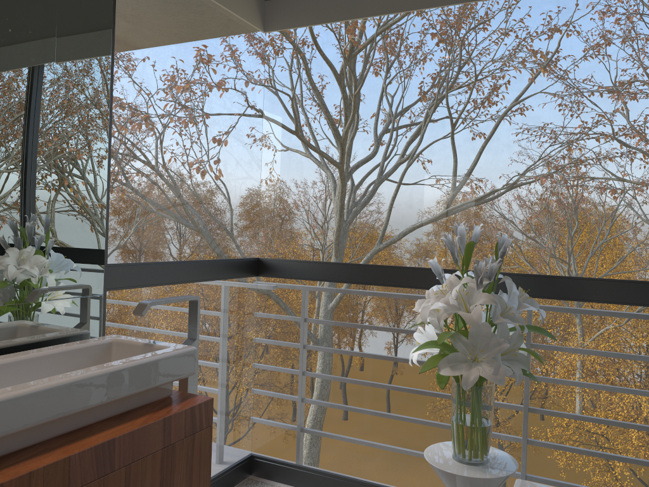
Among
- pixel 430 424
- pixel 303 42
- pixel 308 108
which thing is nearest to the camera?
pixel 308 108

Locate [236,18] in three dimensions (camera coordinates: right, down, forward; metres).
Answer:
(-1.25, -3.09, 7.92)

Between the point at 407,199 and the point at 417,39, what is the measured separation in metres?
1.40

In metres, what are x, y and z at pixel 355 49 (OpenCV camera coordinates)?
(0.90, -5.52, 16.43)

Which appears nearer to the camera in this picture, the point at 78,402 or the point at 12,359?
the point at 78,402

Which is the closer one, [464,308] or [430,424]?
[464,308]

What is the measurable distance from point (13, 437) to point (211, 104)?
4.02m

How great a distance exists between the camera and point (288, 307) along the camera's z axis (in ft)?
50.1

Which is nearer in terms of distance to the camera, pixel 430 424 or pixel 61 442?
pixel 61 442

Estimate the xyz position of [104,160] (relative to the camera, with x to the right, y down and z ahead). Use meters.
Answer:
(-0.74, -0.26, 1.88)

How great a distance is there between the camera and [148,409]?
1.57 meters

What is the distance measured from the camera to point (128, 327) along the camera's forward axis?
22.4ft

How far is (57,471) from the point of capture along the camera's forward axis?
1210 millimetres

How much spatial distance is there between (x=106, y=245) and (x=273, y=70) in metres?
17.3

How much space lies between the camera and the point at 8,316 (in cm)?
159

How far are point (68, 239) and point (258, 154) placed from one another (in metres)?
3.74

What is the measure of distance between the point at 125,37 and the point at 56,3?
6.25 metres

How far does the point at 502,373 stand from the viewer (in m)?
1.68

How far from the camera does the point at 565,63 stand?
13.7 feet

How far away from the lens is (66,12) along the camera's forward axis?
1727 mm

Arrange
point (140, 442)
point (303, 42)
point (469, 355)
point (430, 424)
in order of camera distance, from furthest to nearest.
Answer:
point (303, 42) > point (430, 424) > point (469, 355) > point (140, 442)

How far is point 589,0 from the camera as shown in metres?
4.09

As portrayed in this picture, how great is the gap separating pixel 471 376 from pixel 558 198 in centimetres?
2993
